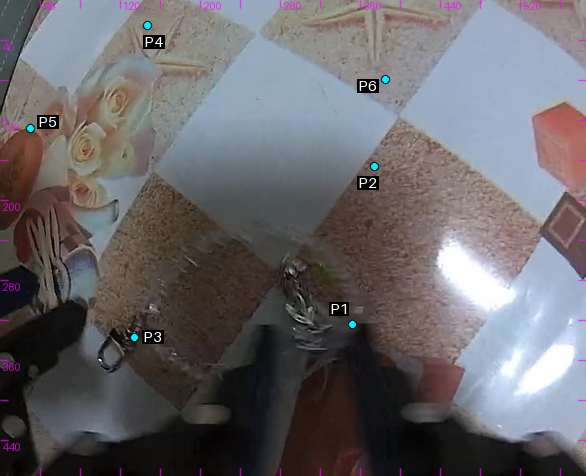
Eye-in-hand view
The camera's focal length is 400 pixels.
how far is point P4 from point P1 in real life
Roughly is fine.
About 150 millimeters apart.
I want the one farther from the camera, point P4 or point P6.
Looks like point P4.
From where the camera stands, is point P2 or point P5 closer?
Point P2 is closer.
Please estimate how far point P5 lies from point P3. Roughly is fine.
Estimated: 117 millimeters.
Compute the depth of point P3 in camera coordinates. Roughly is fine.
About 144 millimeters.
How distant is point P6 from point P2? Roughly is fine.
Roughly 32 millimeters.
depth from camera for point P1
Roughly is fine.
The camera is 128 millimeters from point P1.
